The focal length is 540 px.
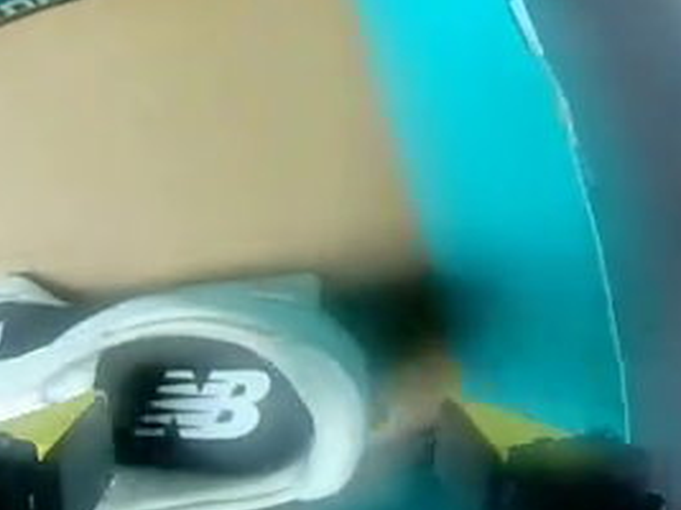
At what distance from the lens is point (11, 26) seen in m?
0.25

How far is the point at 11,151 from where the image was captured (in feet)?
0.82

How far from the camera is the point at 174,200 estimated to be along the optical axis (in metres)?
0.26

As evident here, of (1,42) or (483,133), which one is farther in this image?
(1,42)

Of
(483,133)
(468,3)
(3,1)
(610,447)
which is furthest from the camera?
(3,1)

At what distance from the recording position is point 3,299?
0.22 m

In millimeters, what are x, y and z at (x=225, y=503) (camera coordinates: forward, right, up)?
(183, -40, -94)

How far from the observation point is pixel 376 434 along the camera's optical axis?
26.5 centimetres

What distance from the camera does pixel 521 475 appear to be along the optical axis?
8.1 centimetres

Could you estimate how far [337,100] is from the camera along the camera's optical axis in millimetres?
267

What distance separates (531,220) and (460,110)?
0.174ft

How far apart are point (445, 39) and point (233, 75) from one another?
5.04 inches

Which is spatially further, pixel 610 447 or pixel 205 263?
pixel 205 263

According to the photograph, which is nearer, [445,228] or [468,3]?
[468,3]

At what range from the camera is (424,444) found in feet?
0.87

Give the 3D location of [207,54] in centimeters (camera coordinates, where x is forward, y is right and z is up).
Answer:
(26.0, -6.8, 10.4)

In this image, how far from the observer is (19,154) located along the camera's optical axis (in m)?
0.25

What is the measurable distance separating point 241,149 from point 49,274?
12.2 cm

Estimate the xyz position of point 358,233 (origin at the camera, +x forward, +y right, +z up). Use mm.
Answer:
(269, 9, 11)

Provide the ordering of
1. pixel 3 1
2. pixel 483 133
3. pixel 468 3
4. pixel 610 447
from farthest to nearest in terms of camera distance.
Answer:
pixel 3 1
pixel 483 133
pixel 468 3
pixel 610 447

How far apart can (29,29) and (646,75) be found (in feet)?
1.22

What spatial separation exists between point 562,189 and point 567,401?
0.07 m

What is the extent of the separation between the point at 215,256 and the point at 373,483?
0.439 feet
